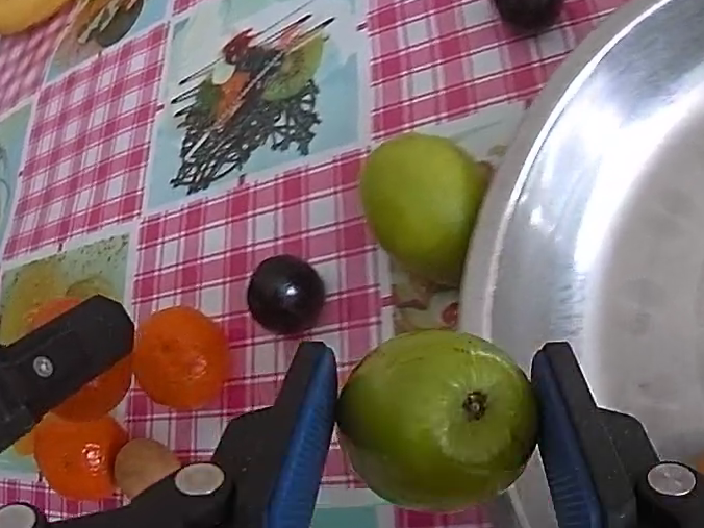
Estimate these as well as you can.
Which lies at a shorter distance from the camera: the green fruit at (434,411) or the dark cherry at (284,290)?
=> The green fruit.
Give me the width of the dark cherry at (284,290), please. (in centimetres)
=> 2.6 centimetres.
